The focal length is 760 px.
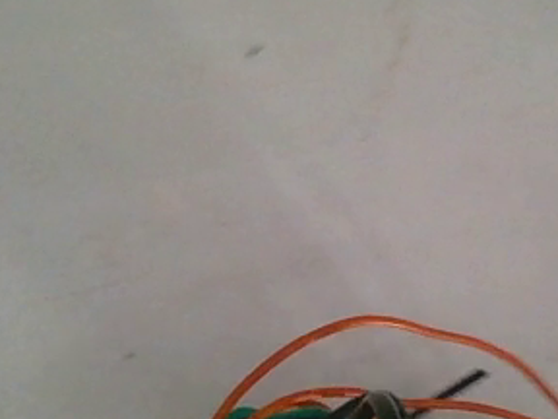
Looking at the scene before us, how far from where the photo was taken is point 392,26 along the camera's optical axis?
21.1cm

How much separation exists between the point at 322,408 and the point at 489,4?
12.4 centimetres

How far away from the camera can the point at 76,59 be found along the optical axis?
7.53 inches

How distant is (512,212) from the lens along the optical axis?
0.21 meters

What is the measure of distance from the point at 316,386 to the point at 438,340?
1.37 inches

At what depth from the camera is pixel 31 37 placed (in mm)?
190

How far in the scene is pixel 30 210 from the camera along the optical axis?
0.596 feet

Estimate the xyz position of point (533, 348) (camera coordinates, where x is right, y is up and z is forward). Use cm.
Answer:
(6.9, -3.8, 19.9)

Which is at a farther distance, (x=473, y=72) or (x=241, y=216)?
(x=473, y=72)

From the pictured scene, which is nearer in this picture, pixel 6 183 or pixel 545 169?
pixel 6 183

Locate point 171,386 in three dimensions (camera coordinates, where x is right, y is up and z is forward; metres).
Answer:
(-0.024, -0.041, 0.179)

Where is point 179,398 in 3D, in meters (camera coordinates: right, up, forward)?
(-0.023, -0.044, 0.179)

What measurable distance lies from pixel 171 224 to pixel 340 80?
5.8 cm

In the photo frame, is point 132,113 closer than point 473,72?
Yes

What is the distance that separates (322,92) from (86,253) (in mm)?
71

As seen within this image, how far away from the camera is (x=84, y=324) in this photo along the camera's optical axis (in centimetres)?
17.8

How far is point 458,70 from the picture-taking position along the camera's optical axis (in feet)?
0.69

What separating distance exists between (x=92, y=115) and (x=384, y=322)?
8.6 cm

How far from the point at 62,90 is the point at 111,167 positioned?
21 mm

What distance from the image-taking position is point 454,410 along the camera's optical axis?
0.625 feet

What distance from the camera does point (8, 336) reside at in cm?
17.5
